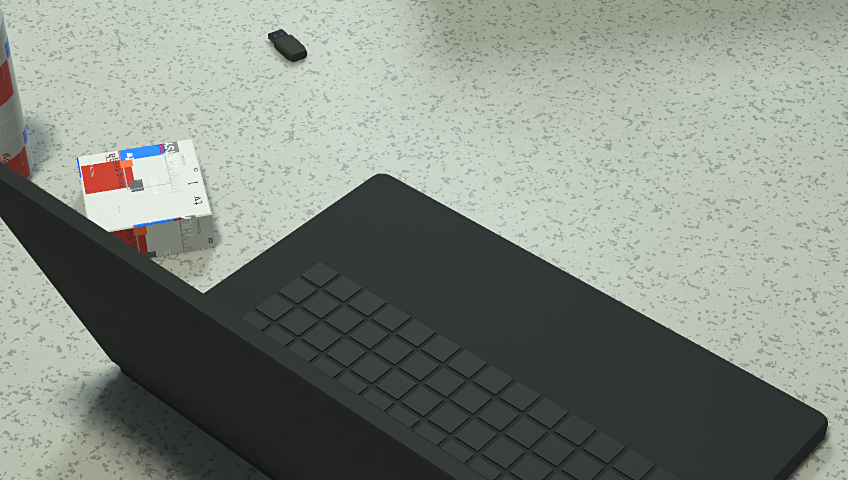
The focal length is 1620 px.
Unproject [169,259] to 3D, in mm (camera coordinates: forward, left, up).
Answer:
(991, 156, -12)

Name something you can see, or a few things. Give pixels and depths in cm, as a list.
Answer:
- USB stick [287,45]: 115.3 cm
- box [149,197]: 99.3 cm

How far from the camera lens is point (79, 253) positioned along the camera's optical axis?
0.73 m

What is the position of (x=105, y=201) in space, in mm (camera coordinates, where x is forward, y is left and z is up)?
(990, 195, 24)

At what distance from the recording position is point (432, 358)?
2.980 ft

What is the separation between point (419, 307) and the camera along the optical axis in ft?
3.08

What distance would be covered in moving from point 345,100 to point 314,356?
264 millimetres

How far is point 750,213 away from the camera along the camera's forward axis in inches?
40.27

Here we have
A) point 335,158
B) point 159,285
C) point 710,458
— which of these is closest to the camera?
point 159,285

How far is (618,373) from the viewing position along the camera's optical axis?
0.90m

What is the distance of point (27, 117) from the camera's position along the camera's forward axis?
110.2cm

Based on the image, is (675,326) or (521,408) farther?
(675,326)

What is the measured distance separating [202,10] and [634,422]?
0.51 m

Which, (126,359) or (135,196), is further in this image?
(135,196)

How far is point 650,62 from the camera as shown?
1150 mm

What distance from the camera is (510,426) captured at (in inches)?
34.21

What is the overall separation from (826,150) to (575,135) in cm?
16.6

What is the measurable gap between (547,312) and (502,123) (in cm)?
20.1
